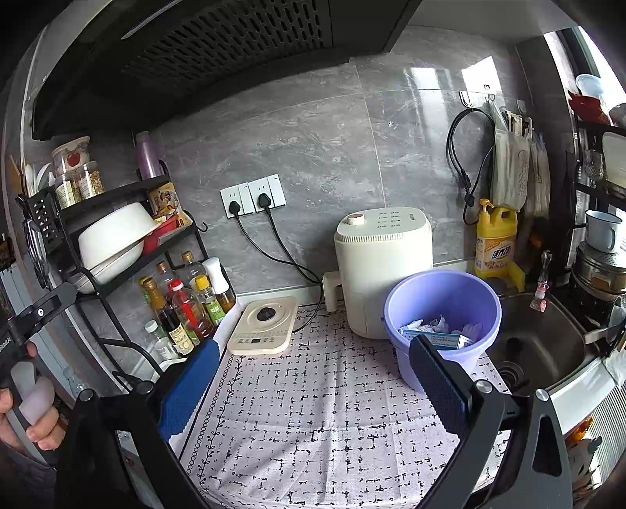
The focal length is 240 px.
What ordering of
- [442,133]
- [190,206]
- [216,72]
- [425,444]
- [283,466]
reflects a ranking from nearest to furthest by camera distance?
1. [425,444]
2. [283,466]
3. [216,72]
4. [442,133]
5. [190,206]

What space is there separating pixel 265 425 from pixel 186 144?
739 mm

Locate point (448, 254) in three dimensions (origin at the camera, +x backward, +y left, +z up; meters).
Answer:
(-0.651, -0.415, 0.044)

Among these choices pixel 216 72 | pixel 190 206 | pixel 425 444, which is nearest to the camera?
pixel 425 444

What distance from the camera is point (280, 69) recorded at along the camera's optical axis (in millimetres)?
456

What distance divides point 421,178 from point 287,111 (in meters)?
0.394

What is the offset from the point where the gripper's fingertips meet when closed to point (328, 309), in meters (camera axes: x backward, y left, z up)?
(-0.505, -0.040, -0.072)

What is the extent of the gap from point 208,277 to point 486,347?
700 mm

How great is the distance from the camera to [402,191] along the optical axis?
58.7cm

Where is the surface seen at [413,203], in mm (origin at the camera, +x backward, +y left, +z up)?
(-597, -273, 178)

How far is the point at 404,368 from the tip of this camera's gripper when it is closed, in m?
0.324

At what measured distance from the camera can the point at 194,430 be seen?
0.379 m

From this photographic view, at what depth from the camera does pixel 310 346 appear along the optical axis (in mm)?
568

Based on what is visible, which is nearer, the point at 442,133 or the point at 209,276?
the point at 442,133

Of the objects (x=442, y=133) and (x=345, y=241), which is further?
(x=442, y=133)

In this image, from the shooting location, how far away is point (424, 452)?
10.46 inches

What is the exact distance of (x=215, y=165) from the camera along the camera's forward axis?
0.592m

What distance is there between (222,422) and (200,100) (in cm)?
80.9

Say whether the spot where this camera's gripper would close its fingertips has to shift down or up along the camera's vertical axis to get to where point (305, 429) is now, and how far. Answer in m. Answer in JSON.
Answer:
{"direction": "down", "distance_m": 0.253}

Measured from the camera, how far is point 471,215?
58.1 cm

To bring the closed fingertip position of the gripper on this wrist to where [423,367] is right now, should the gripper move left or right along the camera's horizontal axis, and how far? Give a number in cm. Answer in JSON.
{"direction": "right", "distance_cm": 4.7}

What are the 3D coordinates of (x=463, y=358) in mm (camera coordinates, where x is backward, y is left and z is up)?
(-254, -198, -118)

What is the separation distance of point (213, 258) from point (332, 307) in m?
0.375

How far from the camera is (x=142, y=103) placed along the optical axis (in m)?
0.367

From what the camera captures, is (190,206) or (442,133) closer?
(442,133)

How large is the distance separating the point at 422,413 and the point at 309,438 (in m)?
0.203

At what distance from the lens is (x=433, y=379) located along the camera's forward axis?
3.20 inches
